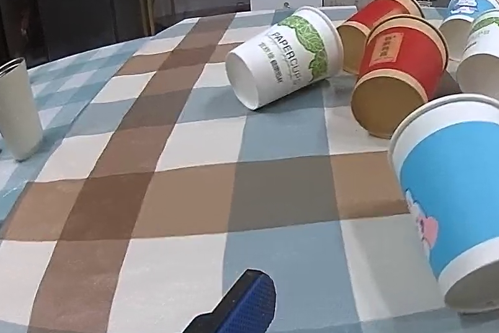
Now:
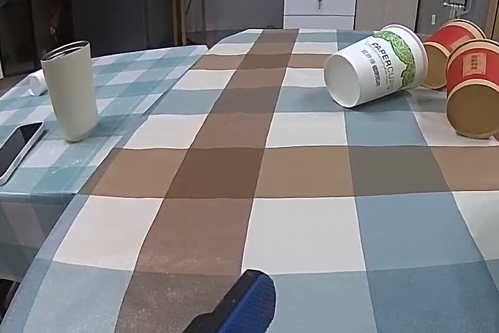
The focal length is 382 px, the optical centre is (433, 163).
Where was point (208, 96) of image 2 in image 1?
[120, 108]
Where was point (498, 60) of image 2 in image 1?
[419, 40]
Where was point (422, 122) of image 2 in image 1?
[331, 121]
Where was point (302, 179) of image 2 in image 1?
[179, 211]
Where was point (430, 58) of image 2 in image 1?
[346, 42]
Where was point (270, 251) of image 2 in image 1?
[135, 305]
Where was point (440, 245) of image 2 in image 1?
[309, 299]
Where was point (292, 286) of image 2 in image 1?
out of view
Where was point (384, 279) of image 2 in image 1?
out of view
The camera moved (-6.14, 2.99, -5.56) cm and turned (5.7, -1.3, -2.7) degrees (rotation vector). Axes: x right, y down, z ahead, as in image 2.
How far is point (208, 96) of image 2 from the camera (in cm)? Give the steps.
In image 1: (120, 108)
Lens distortion: too large to triangulate
Depth ≈ 33.8 cm
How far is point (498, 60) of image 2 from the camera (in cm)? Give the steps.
In image 1: (419, 40)
Lens distortion: too large to triangulate
Depth ≈ 34.1 cm
